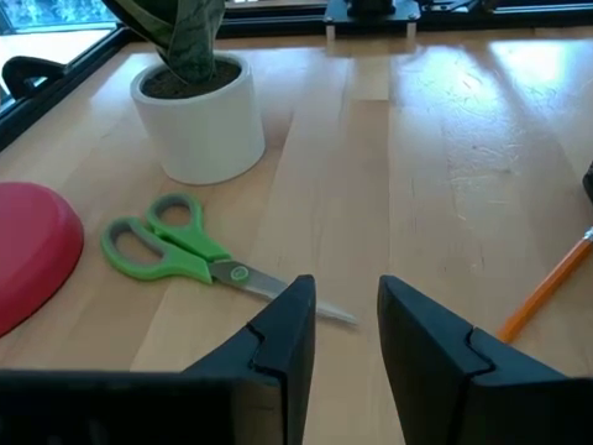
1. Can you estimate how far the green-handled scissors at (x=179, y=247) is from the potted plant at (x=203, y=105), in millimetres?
102 millimetres
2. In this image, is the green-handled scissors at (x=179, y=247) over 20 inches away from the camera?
no
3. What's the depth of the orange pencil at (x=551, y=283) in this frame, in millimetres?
228 millimetres
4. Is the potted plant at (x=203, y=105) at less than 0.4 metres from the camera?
yes
